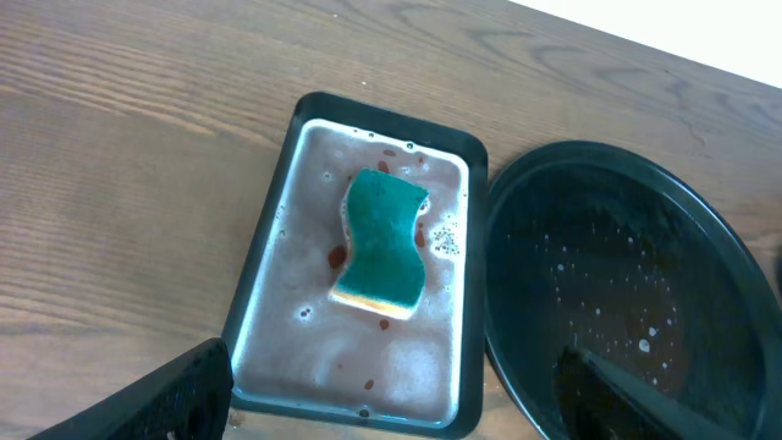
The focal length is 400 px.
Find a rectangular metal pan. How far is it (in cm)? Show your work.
Pixel: (263, 306)
Edges: (251, 246), (483, 280)
Apparent size = sqrt((483 - 251)^2 + (280 - 246)^2) = 234 px
Real size ≈ 19.3 cm
Distance from the camera = focal length * real size / apparent size = 400 * 19.3 / 234 = 33.0 cm
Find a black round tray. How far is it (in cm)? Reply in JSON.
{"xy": [715, 263], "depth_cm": 45.9}
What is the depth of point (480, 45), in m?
0.527
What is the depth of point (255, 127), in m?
0.383
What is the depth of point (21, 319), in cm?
26.8
